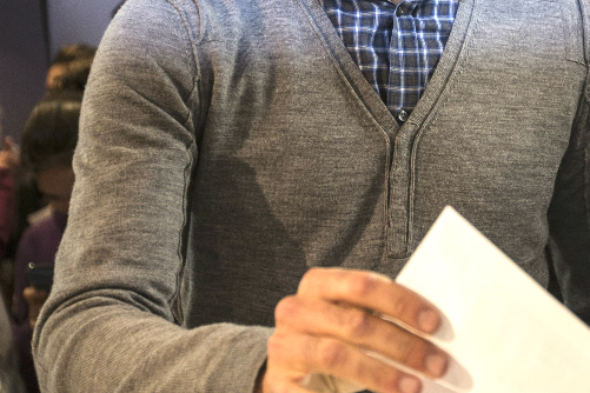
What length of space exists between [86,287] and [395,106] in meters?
0.32

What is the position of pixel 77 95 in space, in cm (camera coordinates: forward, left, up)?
(295, 50, 24)

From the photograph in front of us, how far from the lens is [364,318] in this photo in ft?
1.96

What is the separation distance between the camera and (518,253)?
1.04 metres

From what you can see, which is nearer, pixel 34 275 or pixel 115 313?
pixel 115 313

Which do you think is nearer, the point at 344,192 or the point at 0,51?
the point at 344,192

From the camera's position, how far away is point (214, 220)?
1020mm

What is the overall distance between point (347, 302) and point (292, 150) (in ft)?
1.32

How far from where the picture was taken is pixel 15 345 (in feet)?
8.16

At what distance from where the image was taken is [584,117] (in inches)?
43.3

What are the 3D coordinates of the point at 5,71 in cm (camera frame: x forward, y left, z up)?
(558, 126, 55)

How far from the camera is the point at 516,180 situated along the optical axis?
1037 mm

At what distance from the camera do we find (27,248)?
2.62m

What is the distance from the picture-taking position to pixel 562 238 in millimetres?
1128

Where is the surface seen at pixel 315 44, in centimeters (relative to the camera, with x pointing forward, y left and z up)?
(103, -2, 13)

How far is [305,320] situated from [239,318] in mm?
391

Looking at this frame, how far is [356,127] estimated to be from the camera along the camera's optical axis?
1.01m

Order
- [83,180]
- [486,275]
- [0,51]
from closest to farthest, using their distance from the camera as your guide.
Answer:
[486,275], [83,180], [0,51]

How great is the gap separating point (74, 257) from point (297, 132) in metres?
0.22

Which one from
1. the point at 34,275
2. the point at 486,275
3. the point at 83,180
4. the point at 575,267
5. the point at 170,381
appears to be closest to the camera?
the point at 486,275

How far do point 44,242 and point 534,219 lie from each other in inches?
66.8

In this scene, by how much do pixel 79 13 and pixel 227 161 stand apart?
4.77 meters

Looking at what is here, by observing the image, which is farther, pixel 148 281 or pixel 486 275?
pixel 148 281
